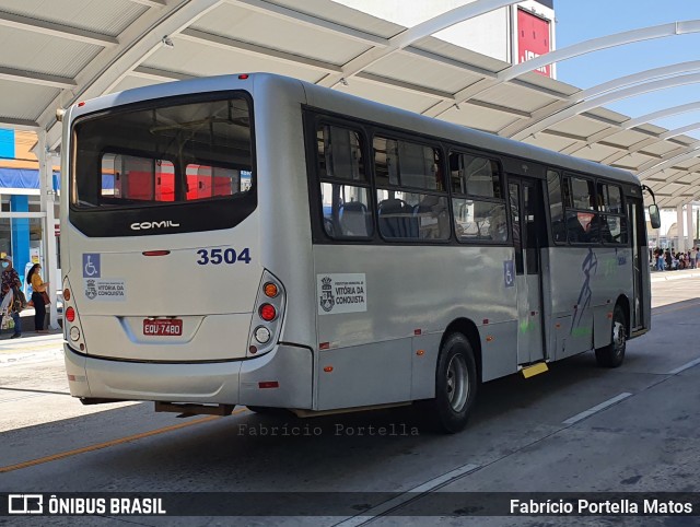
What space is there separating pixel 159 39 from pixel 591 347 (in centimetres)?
1043

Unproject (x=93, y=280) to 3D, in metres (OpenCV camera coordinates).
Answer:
(-2.09, 0.14, 6.75)

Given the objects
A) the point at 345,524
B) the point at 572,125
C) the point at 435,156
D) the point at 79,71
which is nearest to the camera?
the point at 345,524

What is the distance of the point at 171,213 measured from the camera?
21.2ft

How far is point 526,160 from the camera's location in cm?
978

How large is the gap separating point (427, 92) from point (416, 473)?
18.6 metres

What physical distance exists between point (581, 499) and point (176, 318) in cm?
324

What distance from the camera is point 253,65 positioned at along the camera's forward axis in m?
19.3

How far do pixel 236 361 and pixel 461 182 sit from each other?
3348mm

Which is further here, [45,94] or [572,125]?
[572,125]

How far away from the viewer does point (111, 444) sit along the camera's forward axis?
25.3 ft

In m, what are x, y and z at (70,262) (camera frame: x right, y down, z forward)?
(-2.34, 0.00, 6.95)

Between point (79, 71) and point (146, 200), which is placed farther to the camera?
point (79, 71)

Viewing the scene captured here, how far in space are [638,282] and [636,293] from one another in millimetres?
250

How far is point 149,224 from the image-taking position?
21.4 ft

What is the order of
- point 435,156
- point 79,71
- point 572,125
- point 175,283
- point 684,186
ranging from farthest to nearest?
point 684,186 → point 572,125 → point 79,71 → point 435,156 → point 175,283

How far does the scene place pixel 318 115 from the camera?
21.3 ft

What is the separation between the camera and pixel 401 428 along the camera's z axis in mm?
8172

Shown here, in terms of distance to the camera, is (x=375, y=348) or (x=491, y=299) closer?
(x=375, y=348)

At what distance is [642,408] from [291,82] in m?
5.44

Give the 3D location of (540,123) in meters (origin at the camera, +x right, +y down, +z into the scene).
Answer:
(6.83, -5.03, 29.70)

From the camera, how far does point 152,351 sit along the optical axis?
6391 mm

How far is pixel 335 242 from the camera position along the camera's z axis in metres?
6.46
